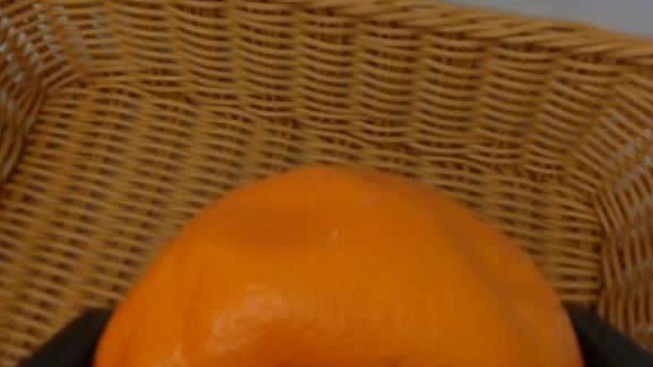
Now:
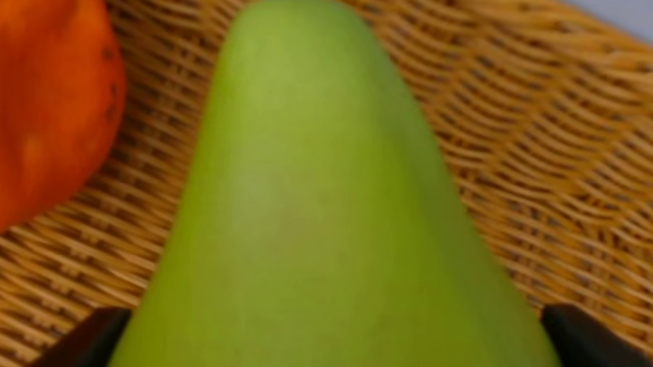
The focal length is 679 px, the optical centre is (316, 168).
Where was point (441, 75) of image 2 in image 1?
[345, 70]
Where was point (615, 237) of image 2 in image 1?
[530, 172]
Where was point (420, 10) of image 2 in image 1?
[310, 24]
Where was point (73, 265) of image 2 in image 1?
[114, 263]
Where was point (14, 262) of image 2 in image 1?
[72, 268]
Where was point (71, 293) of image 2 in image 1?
[114, 282]
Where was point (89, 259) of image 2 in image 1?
[125, 258]
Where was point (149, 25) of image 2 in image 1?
[148, 96]
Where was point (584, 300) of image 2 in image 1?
[515, 223]
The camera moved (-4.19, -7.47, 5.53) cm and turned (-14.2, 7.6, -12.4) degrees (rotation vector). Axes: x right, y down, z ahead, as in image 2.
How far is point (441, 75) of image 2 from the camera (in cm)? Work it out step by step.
In image 1: (345, 70)
Lens distortion: small
With the camera's turn undone = (345, 70) rotated by (14.2, -7.6, 12.4) degrees = (295, -112)
Parallax in y = -112 - 75 = -187 px
Pixels from centre = -112 - 168 = -280 px
Depth = (focal length * move down - pixels from centre * move ahead) / parallax = (679 * (-7.47) - (-280) * 5.53) / (-187) = (-5072.13 - (-1548.4)) / (-187) = -3523.73 / (-187) = 18.8 cm
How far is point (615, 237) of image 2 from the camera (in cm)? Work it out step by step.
In image 1: (530, 172)
Lens distortion: small
With the camera's turn undone = (530, 172) rotated by (14.2, -7.6, 12.4) degrees = (451, 41)
Parallax in y = 41 - 237 = -196 px
Pixels from centre = 41 - 168 = -127 px
Depth = (focal length * move down - pixels from centre * move ahead) / parallax = (679 * (-7.47) - (-127) * 5.53) / (-196) = (-5072.13 - (-702.31)) / (-196) = -4369.82 / (-196) = 22.3 cm
